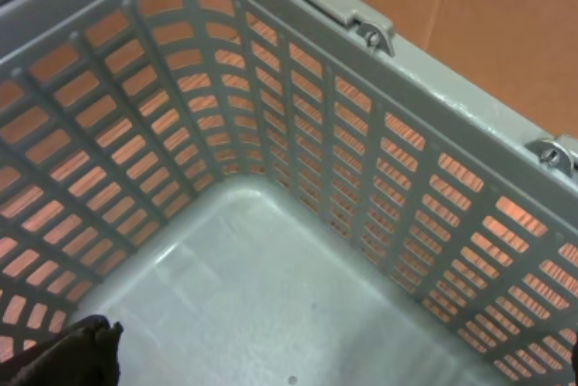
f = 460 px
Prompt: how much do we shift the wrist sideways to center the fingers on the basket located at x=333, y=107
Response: 1.7 centimeters to the left.

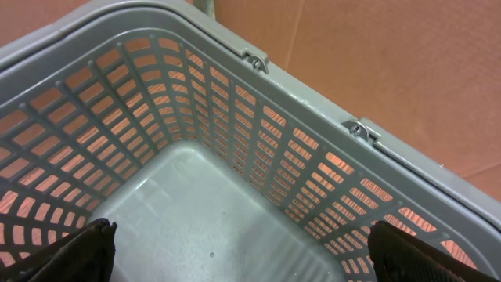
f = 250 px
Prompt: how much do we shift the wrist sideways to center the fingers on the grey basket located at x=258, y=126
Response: 1.0 centimeters to the right.

